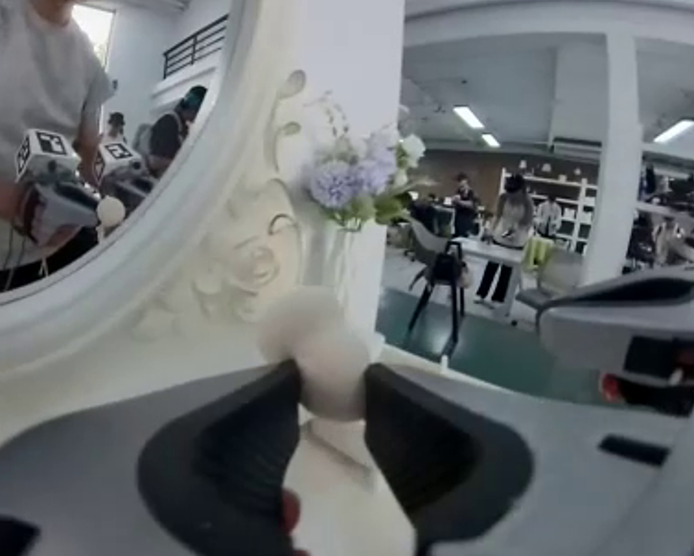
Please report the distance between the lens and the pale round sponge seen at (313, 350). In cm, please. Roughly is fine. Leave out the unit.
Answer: 12
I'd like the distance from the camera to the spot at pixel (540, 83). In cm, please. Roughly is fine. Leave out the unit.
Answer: 257
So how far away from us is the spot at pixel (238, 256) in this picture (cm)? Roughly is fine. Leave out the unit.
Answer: 28
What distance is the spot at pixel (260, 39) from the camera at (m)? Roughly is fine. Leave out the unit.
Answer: 0.21
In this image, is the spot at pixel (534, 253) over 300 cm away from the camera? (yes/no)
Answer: yes
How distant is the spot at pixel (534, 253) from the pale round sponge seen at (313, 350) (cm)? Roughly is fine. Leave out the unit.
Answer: 512
